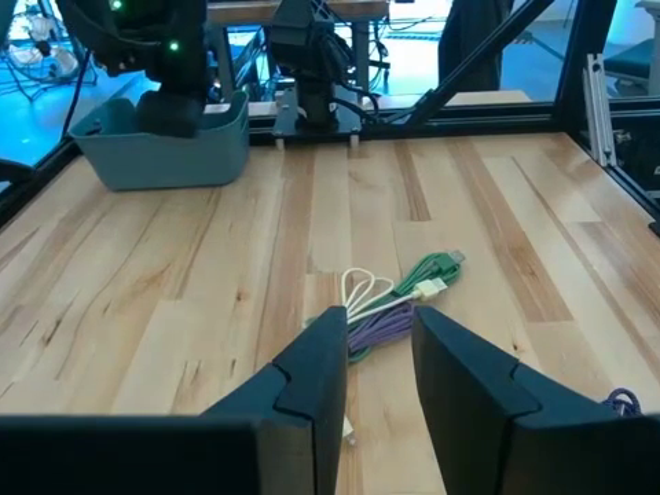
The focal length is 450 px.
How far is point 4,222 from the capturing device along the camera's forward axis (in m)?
0.55

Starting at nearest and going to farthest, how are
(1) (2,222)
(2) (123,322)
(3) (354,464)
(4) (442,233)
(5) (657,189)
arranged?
(3) (354,464) < (2) (123,322) < (4) (442,233) < (1) (2,222) < (5) (657,189)

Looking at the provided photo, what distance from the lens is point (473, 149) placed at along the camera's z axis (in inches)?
24.70

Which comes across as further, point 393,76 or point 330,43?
point 393,76

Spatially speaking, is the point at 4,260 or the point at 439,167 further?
the point at 439,167

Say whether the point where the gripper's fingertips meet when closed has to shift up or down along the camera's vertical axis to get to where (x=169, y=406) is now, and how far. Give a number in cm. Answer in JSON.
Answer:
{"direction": "down", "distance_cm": 9.4}

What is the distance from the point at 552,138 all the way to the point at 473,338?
0.65 metres

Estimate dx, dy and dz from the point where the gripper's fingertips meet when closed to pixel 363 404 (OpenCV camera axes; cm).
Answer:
(1.1, 9.1, 20.3)

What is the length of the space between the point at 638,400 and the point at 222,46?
79.20 inches

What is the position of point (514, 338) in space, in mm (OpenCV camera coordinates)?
(147, 73, 349)

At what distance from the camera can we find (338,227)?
49.1 centimetres

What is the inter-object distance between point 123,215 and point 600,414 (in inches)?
22.29

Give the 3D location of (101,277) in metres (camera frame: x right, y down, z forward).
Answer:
(-0.228, 0.030, 0.448)

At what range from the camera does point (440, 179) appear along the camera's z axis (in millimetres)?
563

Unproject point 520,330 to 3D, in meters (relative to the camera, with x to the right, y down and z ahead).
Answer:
(0.154, 0.067, 0.355)

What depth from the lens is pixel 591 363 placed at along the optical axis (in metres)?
0.32

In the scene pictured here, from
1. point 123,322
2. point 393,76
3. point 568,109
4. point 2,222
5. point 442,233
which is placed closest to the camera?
point 123,322

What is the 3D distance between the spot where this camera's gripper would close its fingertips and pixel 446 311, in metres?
0.28

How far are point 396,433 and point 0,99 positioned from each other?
16.394 feet

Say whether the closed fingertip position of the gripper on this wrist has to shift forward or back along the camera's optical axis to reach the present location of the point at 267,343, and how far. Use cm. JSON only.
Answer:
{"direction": "forward", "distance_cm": 25.5}

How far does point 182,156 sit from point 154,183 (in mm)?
59

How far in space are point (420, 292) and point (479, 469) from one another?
319 mm

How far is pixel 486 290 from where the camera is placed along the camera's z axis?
395 mm

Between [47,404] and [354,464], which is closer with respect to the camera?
[354,464]

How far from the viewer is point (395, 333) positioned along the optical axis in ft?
1.17

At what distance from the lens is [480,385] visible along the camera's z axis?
66 mm

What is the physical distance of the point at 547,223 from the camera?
1.543 feet
